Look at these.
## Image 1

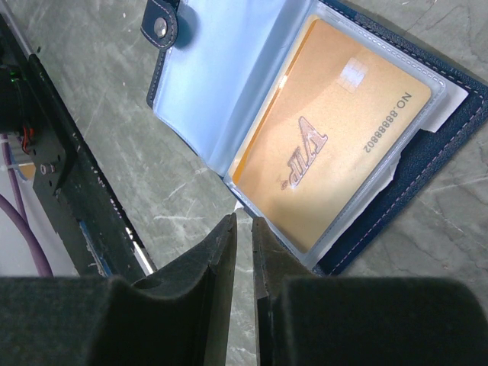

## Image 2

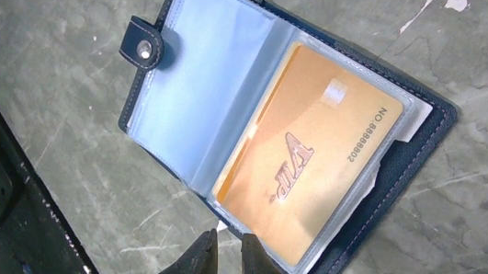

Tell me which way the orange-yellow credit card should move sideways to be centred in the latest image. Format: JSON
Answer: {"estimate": "left"}
